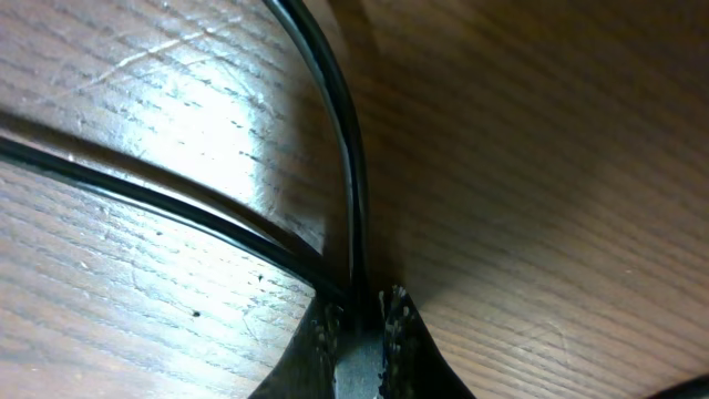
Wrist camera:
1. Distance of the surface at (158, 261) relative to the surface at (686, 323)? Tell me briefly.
Roughly 5.8 inches.
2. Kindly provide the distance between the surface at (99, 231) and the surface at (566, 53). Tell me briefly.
Roughly 4.3 inches in a straight line.
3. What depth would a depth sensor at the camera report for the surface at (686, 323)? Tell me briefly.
Looks like 4.1 inches.
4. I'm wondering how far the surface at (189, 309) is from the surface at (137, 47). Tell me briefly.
Best guess: 2.6 inches.
